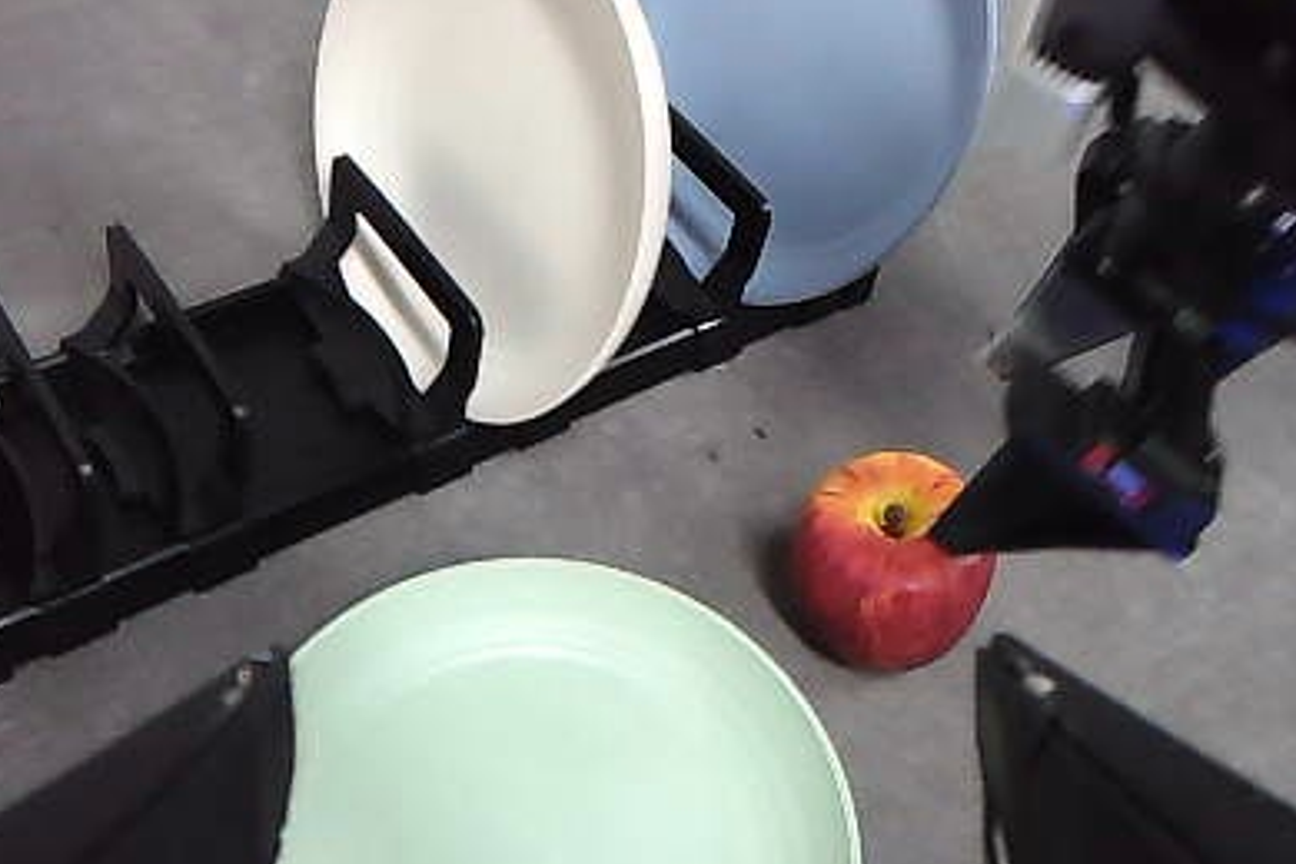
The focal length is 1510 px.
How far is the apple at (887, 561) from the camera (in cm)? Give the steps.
Physical span: about 7.5 cm
Edge pixels: (846, 462), (928, 659)
Span in the image = sqrt((928 - 846)^2 + (659 - 462)^2) = 213 px
Distance from the camera = focal length * physical span / span in the image = 1510 * 7.5 / 213 = 53.2 cm
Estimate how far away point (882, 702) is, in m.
0.54
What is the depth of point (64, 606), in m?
0.50
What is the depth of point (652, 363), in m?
0.62
